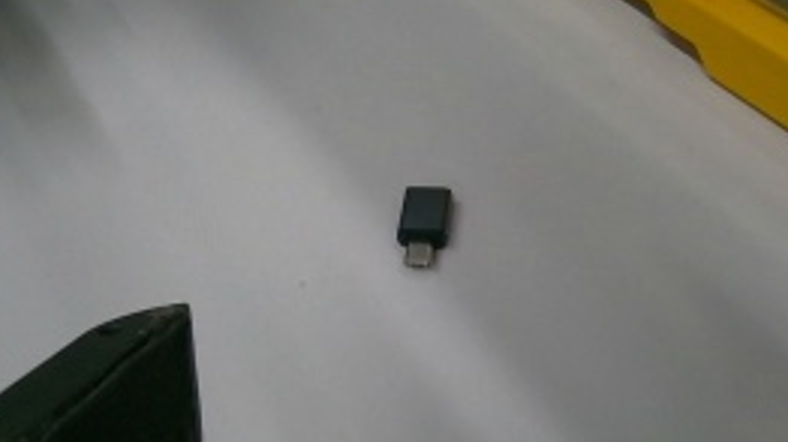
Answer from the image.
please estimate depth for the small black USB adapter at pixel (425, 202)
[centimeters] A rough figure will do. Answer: About 20 centimeters from the camera.
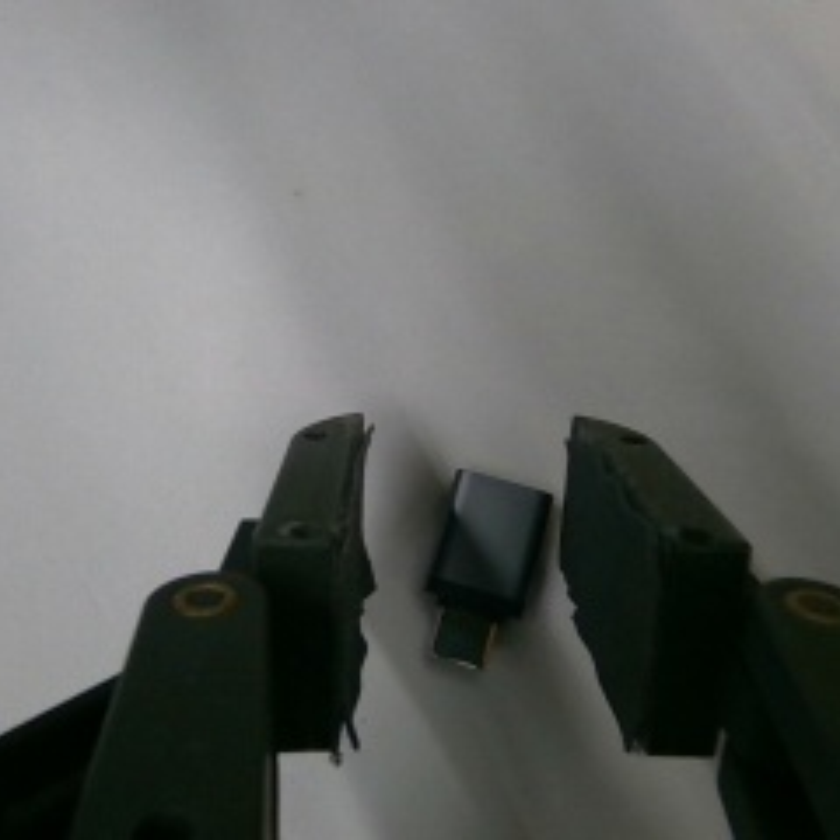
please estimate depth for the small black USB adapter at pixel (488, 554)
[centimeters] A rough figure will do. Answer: About 11 centimeters from the camera.
